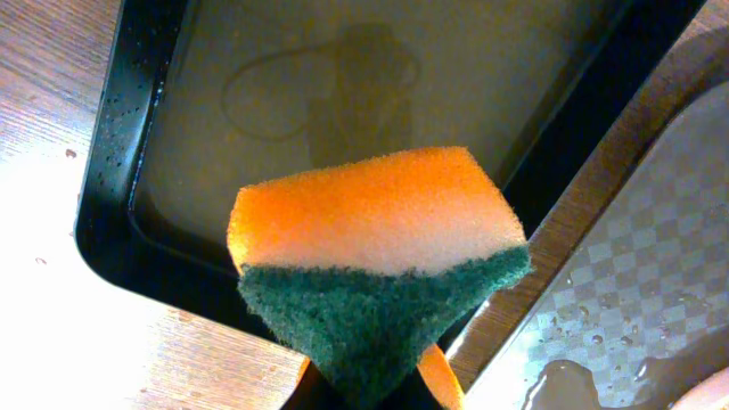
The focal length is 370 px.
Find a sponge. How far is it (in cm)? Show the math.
Pixel: (376, 262)
Opposite edges: (260, 316), (529, 258)
Apparent size = √((529 - 260)² + (316 - 258)²) = 275 px
Physical size ≈ 4.7 cm
Distance from the camera = focal length · physical size / apparent size = 370 · 4.7 / 275 = 6.3 cm
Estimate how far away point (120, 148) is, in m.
0.167
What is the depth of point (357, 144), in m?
0.189
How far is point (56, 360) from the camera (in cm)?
24.5
